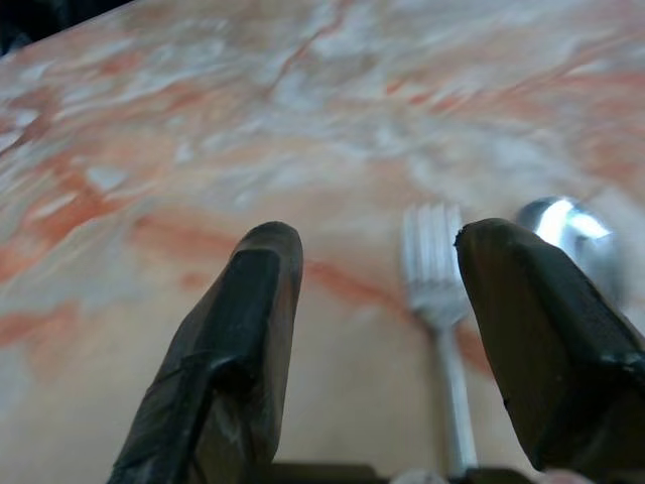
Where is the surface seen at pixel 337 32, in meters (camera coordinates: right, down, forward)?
(0.013, -0.189, 0.369)

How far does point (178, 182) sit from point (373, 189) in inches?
4.54

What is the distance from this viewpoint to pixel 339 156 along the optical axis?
0.237 meters

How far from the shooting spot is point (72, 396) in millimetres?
152

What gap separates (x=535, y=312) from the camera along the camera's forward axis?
6.6 cm

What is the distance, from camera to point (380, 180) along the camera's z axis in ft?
0.710

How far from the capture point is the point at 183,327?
0.215 feet

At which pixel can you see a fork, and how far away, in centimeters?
[435, 264], 17.2 centimeters

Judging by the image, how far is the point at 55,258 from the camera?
205 mm

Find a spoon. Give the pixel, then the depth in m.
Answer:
[571,230], 0.146 m

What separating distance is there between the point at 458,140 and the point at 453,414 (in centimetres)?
15.8

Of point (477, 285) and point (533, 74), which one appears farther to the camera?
point (533, 74)

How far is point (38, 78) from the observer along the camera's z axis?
0.384m

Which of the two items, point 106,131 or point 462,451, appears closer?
point 462,451

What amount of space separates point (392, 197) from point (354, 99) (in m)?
0.107

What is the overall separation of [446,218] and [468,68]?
0.162 metres

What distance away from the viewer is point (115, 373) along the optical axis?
0.156 meters

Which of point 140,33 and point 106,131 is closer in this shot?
point 106,131

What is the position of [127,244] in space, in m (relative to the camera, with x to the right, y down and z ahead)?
(-0.100, 0.003, 0.206)
